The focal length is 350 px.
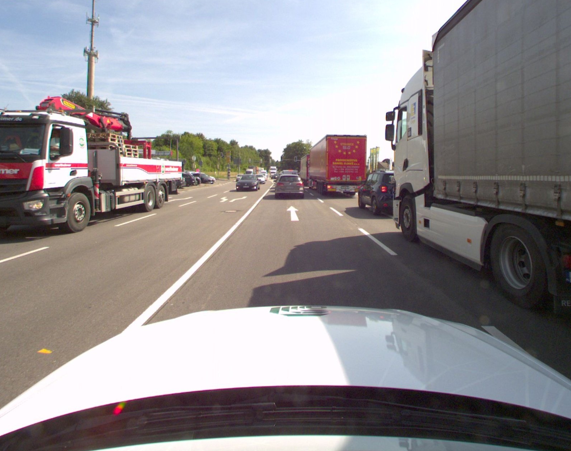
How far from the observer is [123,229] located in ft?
32.6

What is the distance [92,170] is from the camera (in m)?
10.2

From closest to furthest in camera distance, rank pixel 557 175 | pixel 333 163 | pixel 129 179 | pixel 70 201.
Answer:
pixel 557 175, pixel 70 201, pixel 129 179, pixel 333 163

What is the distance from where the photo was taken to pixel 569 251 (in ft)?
11.1

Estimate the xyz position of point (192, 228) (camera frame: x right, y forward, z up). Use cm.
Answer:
(-257, 985, -6)

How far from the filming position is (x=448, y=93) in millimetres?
5418

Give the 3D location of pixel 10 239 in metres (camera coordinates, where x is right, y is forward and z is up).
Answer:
(-6.72, 8.84, -0.29)

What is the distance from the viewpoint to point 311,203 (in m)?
17.5

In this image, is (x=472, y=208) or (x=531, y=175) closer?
(x=531, y=175)

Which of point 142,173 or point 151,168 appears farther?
point 151,168

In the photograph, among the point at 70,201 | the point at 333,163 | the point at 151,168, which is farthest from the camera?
the point at 333,163

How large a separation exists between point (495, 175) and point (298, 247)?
392 cm

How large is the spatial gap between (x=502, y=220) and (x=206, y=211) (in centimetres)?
1153

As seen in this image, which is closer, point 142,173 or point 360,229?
point 360,229

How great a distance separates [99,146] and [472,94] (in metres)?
10.2

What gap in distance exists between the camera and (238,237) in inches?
333

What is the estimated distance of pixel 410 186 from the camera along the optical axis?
7.48 m

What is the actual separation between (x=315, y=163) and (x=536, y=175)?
84.6ft

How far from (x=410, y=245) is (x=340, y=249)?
62.1 inches

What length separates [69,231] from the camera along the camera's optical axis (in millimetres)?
9832

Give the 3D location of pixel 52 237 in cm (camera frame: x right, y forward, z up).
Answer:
(-580, 897, -25)

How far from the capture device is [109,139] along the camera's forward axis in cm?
1244

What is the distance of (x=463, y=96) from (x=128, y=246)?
710 centimetres
